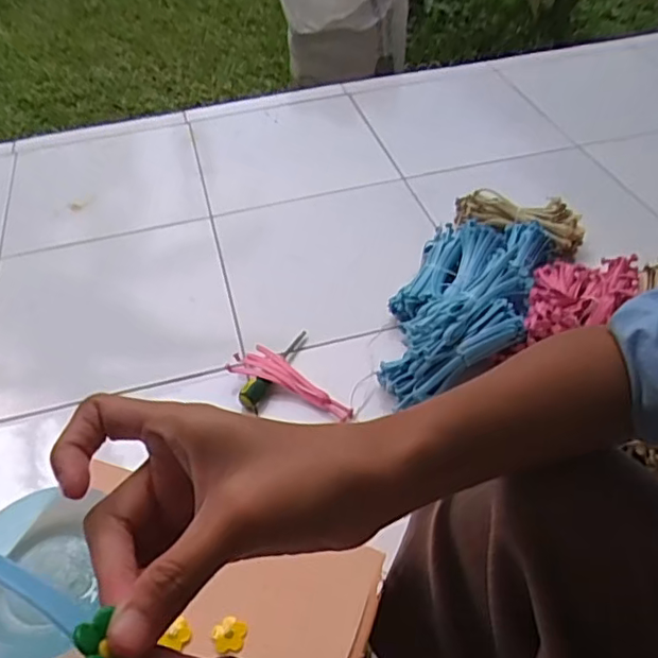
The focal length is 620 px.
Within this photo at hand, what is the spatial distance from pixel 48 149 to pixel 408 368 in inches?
37.95

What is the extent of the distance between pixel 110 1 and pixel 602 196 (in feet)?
6.650

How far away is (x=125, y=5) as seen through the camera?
2361 millimetres

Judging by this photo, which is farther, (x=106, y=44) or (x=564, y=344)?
(x=106, y=44)

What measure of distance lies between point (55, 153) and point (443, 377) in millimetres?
994

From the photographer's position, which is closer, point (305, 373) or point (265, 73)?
point (305, 373)

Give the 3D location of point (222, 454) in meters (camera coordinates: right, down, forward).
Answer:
(-0.037, 0.043, 0.214)

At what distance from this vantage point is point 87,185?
1.342 m

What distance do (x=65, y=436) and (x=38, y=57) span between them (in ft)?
7.802

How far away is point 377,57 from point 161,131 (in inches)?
26.66

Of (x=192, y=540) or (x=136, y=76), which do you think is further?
(x=136, y=76)

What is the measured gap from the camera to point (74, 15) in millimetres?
2391

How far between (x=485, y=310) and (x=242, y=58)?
5.483 feet

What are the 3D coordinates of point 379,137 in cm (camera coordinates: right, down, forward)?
(11.7, -44.6, 144.2)

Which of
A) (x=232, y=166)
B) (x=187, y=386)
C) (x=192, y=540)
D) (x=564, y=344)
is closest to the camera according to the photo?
(x=192, y=540)

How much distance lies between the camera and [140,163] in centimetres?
134.9

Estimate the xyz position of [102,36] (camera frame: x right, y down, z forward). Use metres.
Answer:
(-0.825, -1.064, 2.253)

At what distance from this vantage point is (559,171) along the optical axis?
1.326 meters

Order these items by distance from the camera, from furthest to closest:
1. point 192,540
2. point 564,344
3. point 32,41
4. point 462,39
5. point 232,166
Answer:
point 32,41
point 462,39
point 232,166
point 564,344
point 192,540

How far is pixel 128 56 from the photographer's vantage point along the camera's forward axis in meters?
2.136

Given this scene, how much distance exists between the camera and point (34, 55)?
2.188 metres

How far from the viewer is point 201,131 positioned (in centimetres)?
136.5

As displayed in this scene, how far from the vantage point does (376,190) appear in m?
1.214
